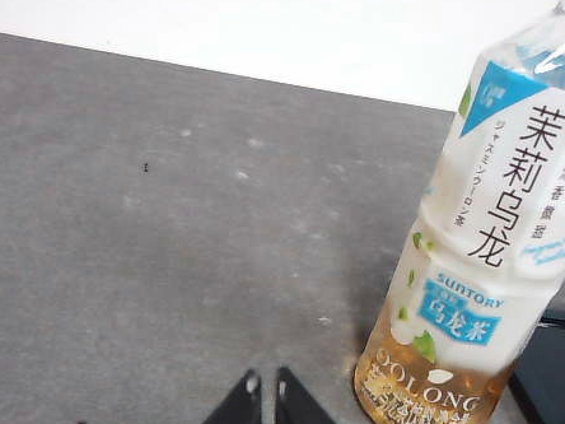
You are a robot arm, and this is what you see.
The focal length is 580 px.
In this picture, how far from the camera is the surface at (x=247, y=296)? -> ~340 millimeters
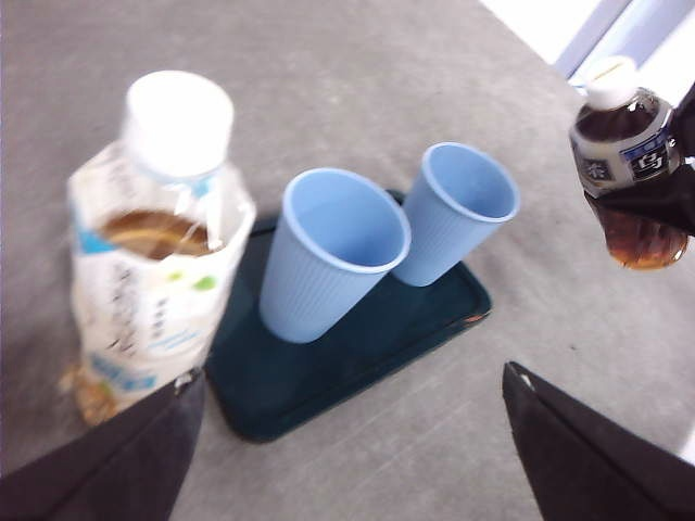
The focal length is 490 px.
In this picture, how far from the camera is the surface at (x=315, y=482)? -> ~310 millimeters
